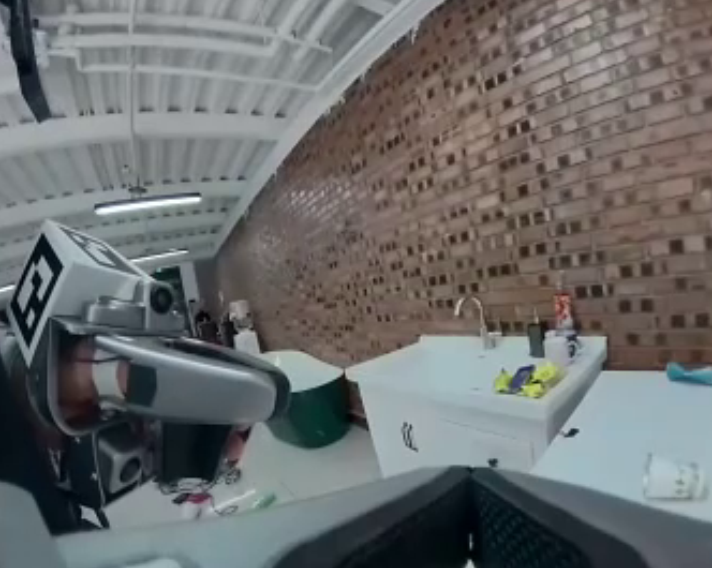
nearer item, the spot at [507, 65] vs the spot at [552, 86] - The spot at [552, 86].
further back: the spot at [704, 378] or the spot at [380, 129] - The spot at [380, 129].
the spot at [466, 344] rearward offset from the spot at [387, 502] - 1342 millimeters.
